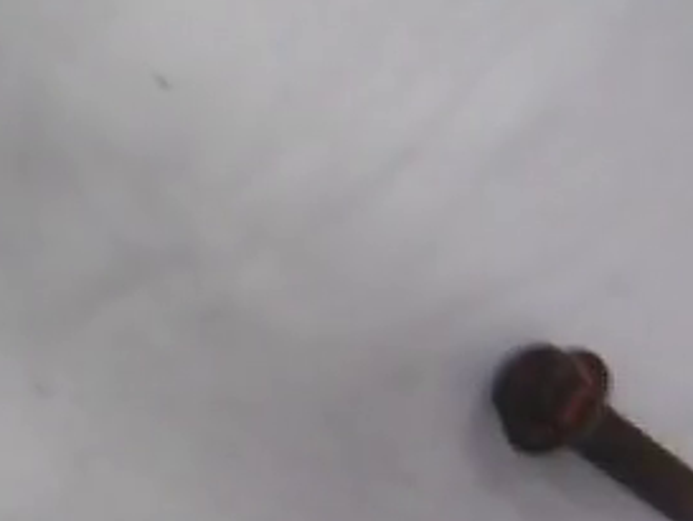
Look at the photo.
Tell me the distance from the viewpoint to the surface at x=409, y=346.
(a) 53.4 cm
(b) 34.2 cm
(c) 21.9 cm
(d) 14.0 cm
(c)
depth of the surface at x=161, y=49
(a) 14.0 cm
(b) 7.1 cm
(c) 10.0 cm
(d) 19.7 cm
(d)
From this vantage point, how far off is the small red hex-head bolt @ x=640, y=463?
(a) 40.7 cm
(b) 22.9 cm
(b)
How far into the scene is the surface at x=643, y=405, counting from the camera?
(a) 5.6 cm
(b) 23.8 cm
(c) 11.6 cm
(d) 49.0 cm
(b)
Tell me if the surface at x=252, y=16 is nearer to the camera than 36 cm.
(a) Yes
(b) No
(a)
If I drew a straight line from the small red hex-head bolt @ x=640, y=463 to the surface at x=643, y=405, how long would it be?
1.3 cm
